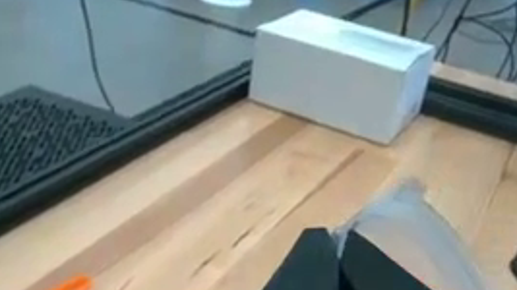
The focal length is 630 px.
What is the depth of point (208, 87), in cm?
64.3
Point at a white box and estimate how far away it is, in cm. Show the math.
Pixel: (339, 74)
Edge pixels: (323, 125), (351, 24)
Apparent span = sqrt((351 - 323)^2 + (125 - 24)^2) = 105 px
Physical span: about 11.0 cm
Depth = focal length * physical span / apparent span = 630 * 11.0 / 105 = 66.0 cm
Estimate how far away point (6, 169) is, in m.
0.757
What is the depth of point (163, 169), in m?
0.527
